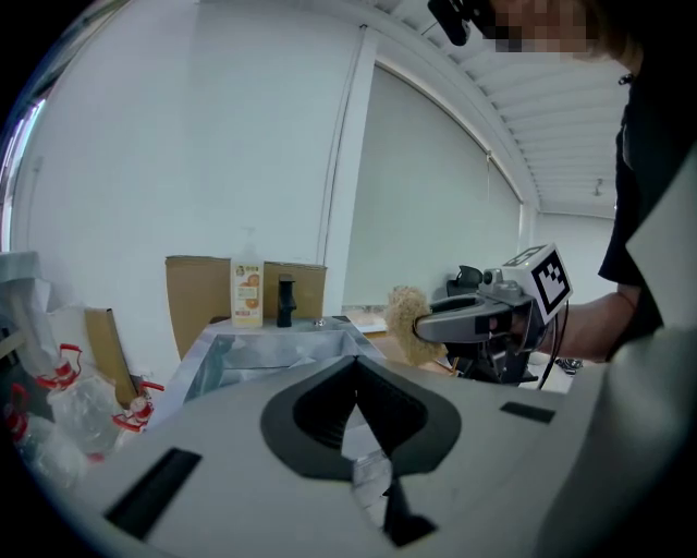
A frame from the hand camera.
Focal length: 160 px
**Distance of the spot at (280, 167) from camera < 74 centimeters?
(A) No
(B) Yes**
B

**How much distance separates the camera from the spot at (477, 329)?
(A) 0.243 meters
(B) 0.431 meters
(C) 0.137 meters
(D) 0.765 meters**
C

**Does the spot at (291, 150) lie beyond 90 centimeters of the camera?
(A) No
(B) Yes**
A

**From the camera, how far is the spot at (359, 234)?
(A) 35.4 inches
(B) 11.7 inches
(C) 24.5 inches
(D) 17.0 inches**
A

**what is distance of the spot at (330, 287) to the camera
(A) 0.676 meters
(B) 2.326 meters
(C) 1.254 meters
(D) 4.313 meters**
A

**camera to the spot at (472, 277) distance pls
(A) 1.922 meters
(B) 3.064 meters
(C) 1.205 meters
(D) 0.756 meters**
C

